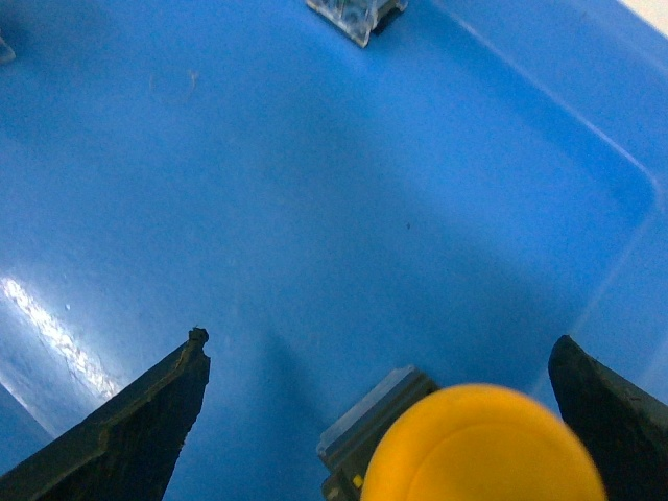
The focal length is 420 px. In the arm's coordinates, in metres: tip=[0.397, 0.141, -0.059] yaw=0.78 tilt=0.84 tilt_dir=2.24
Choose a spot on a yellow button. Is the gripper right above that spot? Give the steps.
Yellow button: at (481, 444)
Going straight down, the gripper lands at: (354, 365)
Error right in the picture ≈ 0.011 m
Error up in the picture ≈ -0.016 m
Picture right, in the arm's axes = (cos(yaw), sin(yaw)) = (cos(0.78), sin(0.78)) = (0.711, 0.703)
Picture up, in the arm's axes = (-sin(yaw), cos(yaw)) = (-0.703, 0.711)
Move = error right × picture right + error up × picture up = 0.011 × (0.711, 0.703) + (-0.016) × (-0.703, 0.711) = (0.019, -0.004) m
Target = tip + move = (0.397, 0.141) + (0.019, -0.004) = (0.416, 0.137) m
Length of the move = √(0.019² + (-0.004)²) = 0.019 m
Lined up (within 0.02 m)? 0.019 < 0.02, so yes
